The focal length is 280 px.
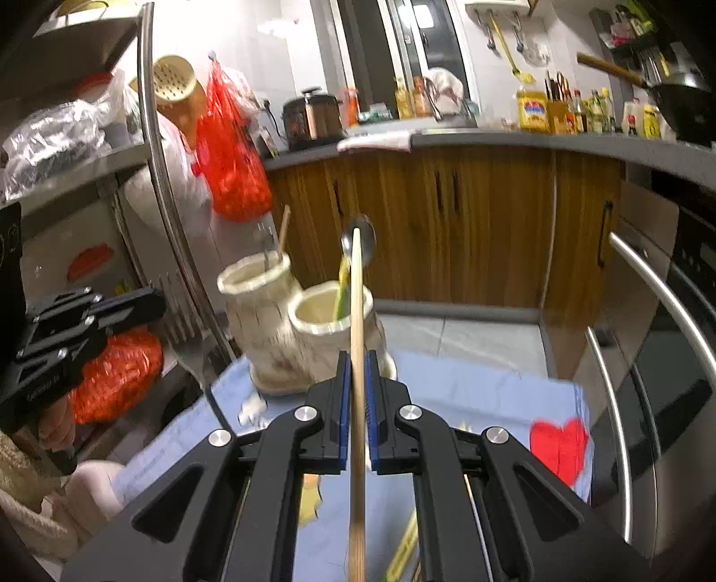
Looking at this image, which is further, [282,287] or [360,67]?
[360,67]

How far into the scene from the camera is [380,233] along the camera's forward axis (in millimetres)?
1090

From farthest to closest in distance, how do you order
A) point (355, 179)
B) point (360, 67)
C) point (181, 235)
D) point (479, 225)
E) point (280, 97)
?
point (360, 67), point (280, 97), point (355, 179), point (479, 225), point (181, 235)

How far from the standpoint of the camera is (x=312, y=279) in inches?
53.66

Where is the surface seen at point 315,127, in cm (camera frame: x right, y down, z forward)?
(-17.3, -73.8, 105.8)

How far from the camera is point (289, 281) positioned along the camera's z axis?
0.275 metres

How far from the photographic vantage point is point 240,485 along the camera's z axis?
0.061 meters

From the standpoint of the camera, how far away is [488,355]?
0.966m

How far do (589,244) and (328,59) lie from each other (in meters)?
1.602

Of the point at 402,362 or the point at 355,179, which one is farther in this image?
the point at 355,179

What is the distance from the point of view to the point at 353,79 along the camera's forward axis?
1.345 metres

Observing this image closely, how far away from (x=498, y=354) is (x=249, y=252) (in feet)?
3.683

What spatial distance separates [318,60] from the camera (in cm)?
111.0

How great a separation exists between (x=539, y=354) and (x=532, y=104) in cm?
109.8

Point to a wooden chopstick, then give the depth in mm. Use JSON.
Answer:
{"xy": [355, 313], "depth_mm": 145}

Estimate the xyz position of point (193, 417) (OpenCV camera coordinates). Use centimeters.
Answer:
(-20.8, 15.9, 28.6)

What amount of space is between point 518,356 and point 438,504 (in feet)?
3.587

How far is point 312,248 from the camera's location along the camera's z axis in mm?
1258
